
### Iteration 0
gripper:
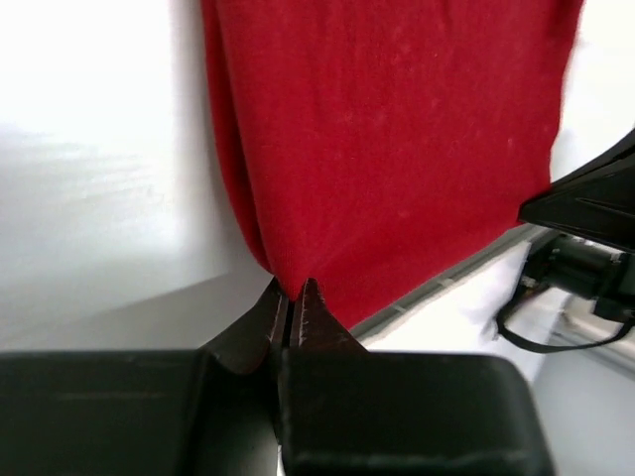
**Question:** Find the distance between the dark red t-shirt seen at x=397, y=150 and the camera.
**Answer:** 7.5 in.

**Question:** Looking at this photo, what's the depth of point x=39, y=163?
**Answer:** 3.8 in.


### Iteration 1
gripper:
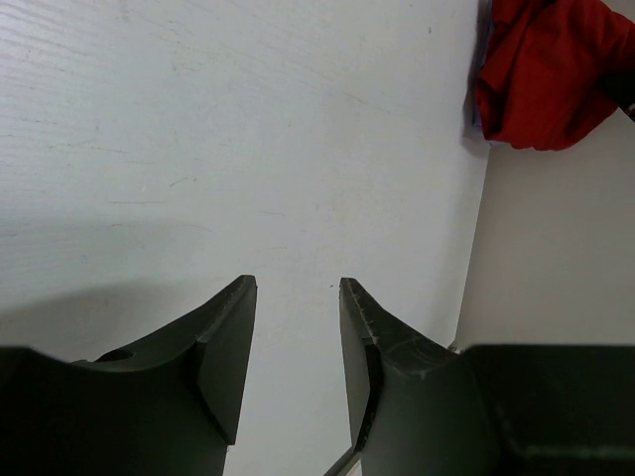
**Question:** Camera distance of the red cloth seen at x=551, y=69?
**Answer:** 22.2 in.

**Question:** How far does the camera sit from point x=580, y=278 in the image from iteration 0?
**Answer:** 17.0 in.

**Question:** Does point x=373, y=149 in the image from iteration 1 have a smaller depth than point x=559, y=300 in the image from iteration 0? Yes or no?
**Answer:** Yes.

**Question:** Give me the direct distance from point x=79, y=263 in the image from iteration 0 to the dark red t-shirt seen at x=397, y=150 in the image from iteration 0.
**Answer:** 5.7 in.

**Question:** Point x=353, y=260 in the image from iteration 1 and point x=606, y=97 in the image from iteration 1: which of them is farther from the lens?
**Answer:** Point x=606, y=97 in the image from iteration 1.

